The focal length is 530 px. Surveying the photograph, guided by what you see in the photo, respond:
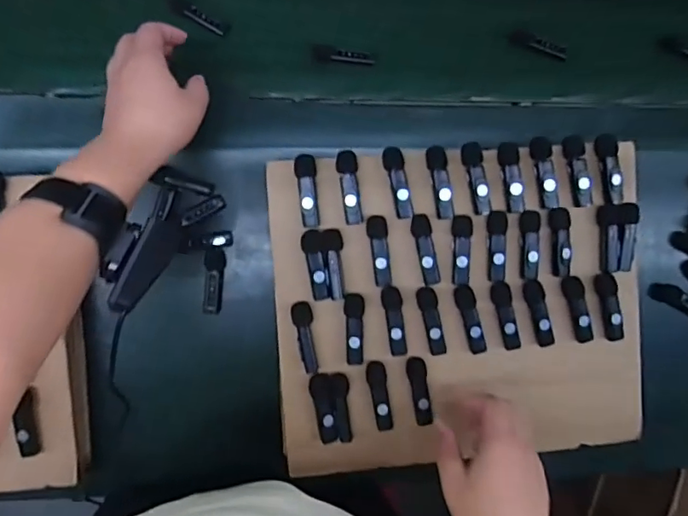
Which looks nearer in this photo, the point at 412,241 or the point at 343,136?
the point at 412,241

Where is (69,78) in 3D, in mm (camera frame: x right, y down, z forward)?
(-337, -220, 650)

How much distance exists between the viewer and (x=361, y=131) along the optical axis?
0.60 metres

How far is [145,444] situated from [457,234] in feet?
1.26

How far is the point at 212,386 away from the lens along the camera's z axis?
22.30 inches

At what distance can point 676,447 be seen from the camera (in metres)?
0.66

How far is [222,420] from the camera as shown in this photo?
566 mm

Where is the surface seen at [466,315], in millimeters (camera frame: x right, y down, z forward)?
(115, 54, 493)

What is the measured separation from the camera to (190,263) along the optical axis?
551mm

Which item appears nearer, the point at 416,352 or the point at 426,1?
the point at 416,352

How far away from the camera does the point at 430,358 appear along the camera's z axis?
0.50m

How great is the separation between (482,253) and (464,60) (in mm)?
220

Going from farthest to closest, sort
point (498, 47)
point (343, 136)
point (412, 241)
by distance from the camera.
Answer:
point (343, 136) > point (498, 47) > point (412, 241)

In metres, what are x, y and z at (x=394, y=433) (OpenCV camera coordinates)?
(0.048, 0.165, 0.501)

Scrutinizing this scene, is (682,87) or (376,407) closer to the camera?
(376,407)

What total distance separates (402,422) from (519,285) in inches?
6.68

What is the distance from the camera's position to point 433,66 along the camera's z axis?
575mm

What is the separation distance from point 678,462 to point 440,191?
495mm

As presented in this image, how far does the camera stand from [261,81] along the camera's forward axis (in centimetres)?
58.8

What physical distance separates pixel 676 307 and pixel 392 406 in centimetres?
34.9

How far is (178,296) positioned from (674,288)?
21.19 inches

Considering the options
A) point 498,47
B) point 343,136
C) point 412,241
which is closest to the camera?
point 412,241

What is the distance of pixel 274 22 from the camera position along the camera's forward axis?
578 millimetres
